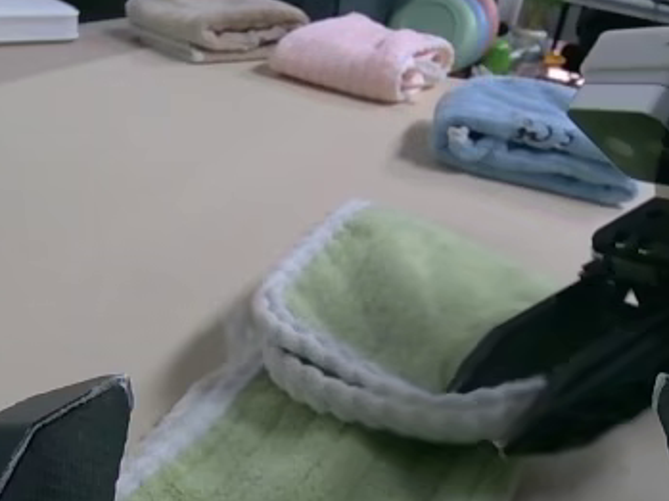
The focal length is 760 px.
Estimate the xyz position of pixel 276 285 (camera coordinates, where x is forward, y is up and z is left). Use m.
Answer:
(0.293, -0.014, 0.022)

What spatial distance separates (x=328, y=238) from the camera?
334 mm

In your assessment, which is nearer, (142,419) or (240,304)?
(142,419)

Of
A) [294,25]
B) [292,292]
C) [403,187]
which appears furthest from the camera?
[294,25]

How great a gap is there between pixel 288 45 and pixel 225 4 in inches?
3.75

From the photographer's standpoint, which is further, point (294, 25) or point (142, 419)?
point (294, 25)

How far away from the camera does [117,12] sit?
0.83 metres

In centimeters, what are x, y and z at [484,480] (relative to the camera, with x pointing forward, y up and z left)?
(24.0, -7.5, -4.9)

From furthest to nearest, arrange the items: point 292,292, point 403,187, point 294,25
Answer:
point 294,25 > point 403,187 > point 292,292

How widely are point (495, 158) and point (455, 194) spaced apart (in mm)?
58

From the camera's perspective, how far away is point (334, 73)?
28.03 inches

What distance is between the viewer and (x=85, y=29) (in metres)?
0.79

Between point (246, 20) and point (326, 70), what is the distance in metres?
0.11

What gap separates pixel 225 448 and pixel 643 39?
176mm

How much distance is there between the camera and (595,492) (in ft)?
0.83

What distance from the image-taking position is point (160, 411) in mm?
251

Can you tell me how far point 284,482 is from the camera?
0.23 m

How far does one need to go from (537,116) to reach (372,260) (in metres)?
0.30

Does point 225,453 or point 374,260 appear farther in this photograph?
point 374,260

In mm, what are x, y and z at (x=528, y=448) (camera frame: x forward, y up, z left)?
(223, -60, -58)

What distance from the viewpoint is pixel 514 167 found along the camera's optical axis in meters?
0.55

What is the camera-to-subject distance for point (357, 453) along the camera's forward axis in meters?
0.24

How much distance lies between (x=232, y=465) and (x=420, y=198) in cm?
30.1
